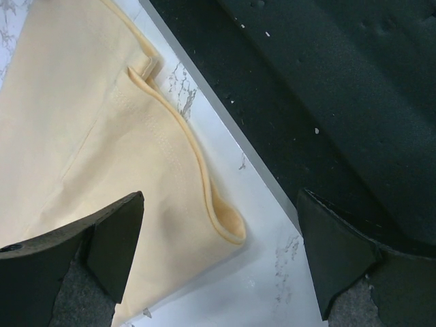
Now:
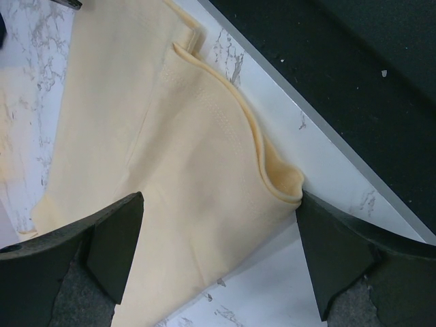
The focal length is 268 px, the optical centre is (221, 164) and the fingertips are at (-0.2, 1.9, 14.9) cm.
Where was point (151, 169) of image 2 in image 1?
[88, 186]
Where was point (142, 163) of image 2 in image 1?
[79, 179]
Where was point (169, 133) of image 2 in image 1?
[112, 153]
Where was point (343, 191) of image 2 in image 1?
[271, 233]
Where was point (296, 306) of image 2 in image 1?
out of view
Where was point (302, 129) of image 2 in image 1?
[242, 170]
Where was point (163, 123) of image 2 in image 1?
[107, 142]
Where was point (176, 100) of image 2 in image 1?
[123, 122]
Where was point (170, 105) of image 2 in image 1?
[117, 126]
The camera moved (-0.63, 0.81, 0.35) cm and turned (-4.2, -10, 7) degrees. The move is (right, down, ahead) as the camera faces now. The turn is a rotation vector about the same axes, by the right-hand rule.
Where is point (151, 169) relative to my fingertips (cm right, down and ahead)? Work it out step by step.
In image 1: (88, 186)
Lens distortion: small
Without the rotation = (88, 186) rotated by (4.2, 10, -7) degrees = (145, 178)
Parallax in y = 178 - 169 = 9 px, too small to triangulate
Estimated depth: about 22.1 cm
Right of the camera = (x - centre x) * depth / focal length = (151 - 221) * 22.1 / 268 = -5.8 cm
Down from the camera = (y - centre y) * depth / focal length = (169 - 164) * 22.1 / 268 = 0.4 cm
From the fingertips = (right, down, depth) - fingertips = (-5.8, 0.4, 22.1) - (-0.2, 1.9, 14.9) = (-5.6, -1.5, 7.2) cm
Is that point where the fingertips would close? no
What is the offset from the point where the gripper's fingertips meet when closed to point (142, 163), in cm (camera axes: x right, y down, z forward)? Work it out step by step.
In image 1: (79, 179)
Lens distortion: small
Without the rotation = (79, 179) rotated by (4.2, 10, -7) degrees = (136, 172)
Parallax in y = 172 - 163 = 9 px, too small to triangulate
Estimated depth: about 21.9 cm
Right of the camera = (x - centre x) * depth / focal length = (142 - 221) * 21.9 / 268 = -6.5 cm
Down from the camera = (y - centre y) * depth / focal length = (163 - 164) * 21.9 / 268 = -0.1 cm
From the fingertips = (right, down, depth) - fingertips = (-6.5, -0.1, 21.9) - (-0.2, 1.9, 14.9) = (-6.3, -2.0, 7.0) cm
Is that point where the fingertips would close? no
